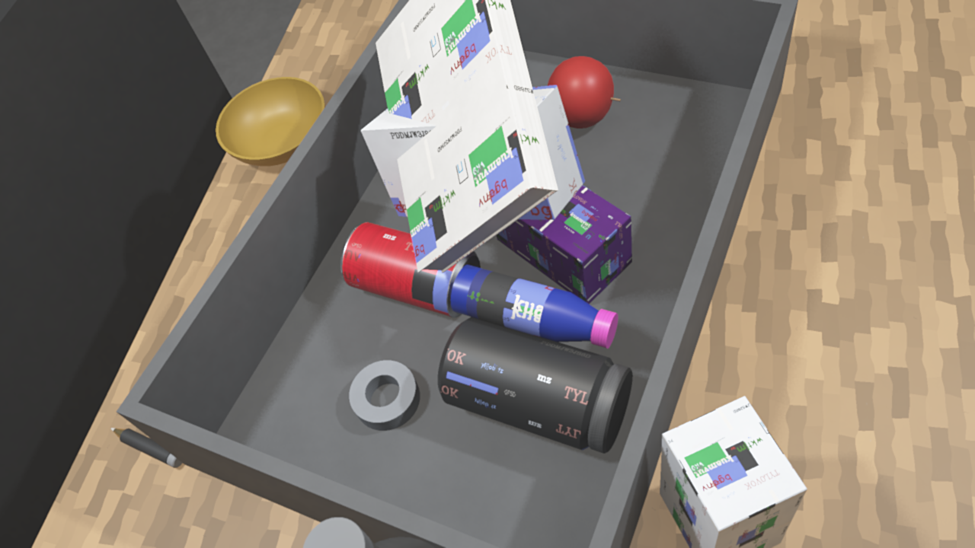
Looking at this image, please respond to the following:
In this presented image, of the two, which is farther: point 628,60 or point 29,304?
point 29,304

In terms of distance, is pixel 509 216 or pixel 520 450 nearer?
pixel 509 216

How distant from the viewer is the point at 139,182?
116.2 centimetres

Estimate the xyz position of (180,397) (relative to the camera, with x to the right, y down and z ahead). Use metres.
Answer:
(-0.263, 0.106, 0.704)

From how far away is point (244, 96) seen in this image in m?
0.970

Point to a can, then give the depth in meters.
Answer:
(395, 269), 0.760 meters

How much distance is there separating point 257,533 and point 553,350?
0.302 m

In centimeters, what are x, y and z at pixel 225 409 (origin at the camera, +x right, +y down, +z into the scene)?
(-24.6, 12.6, 76.6)

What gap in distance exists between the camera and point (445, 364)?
68.2 cm

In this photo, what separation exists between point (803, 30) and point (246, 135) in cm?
65.6

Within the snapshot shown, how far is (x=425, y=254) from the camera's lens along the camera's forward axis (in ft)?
2.302

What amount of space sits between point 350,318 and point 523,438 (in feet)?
0.712

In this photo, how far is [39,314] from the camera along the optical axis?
1.007m

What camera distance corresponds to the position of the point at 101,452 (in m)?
0.775

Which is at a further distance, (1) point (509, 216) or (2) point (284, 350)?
(2) point (284, 350)

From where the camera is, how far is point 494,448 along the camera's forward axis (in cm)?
71.2

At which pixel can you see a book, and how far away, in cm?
(474, 119), 65.1 cm

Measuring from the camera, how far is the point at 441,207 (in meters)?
0.684

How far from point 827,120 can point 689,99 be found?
14.4 cm
